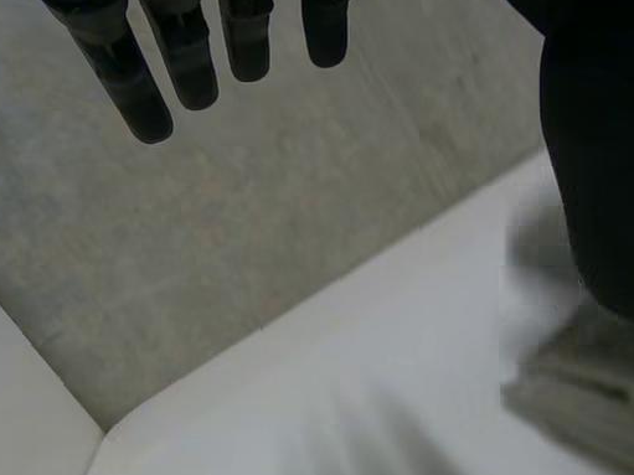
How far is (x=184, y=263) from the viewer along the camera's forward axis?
64.8cm

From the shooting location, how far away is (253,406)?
0.452 m

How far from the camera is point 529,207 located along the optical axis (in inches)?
20.88

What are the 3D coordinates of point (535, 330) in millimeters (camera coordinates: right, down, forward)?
(148, 63, 321)

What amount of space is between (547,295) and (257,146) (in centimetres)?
41.8

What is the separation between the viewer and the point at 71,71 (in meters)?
0.598

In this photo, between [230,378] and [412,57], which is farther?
[412,57]

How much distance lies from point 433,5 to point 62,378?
699mm

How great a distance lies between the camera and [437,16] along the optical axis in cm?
66.5

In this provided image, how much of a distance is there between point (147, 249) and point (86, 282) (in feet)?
0.280

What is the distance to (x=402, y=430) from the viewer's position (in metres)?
0.302

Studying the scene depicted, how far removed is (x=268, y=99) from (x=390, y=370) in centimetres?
40.6

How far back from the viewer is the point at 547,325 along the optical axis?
0.317 metres

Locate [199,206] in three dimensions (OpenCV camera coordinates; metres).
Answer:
(-0.152, -0.040, 0.642)

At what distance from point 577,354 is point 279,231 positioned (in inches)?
17.57

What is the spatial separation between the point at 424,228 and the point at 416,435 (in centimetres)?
41.8

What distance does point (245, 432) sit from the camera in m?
0.415

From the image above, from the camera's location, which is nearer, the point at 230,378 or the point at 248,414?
the point at 248,414

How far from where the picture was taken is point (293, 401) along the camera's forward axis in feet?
1.368

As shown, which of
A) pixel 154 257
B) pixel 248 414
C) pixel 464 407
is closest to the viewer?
pixel 464 407

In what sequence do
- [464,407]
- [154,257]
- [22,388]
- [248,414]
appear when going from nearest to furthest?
[464,407]
[248,414]
[22,388]
[154,257]

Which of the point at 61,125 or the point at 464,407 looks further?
the point at 61,125

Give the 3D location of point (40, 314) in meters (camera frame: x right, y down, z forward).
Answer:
(-0.349, 0.098, 0.626)
